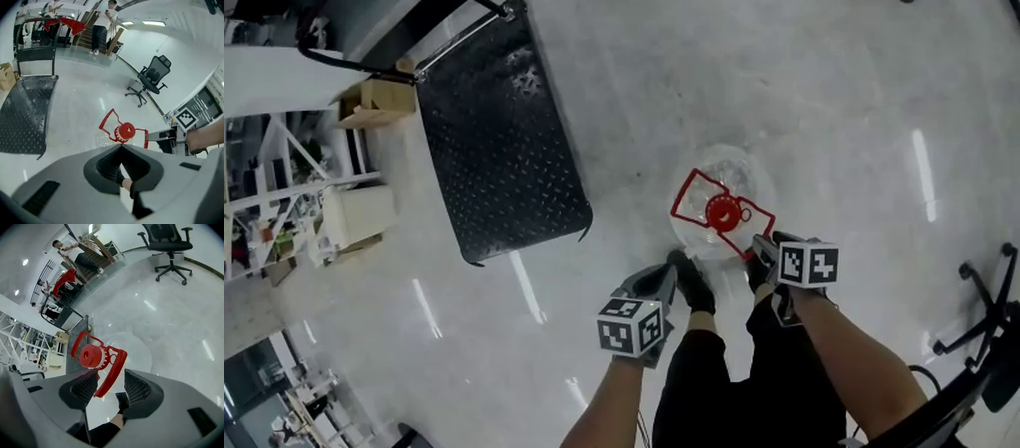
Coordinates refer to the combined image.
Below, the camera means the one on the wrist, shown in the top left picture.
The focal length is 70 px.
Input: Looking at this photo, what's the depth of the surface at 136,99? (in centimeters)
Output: 155.5 cm
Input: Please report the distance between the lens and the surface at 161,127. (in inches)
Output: 53.6 in
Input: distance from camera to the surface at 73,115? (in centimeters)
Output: 71.7 cm
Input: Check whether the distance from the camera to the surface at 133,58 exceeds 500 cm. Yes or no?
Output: No
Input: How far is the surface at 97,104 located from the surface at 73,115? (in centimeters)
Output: 37.1 cm
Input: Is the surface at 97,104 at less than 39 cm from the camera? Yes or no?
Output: No
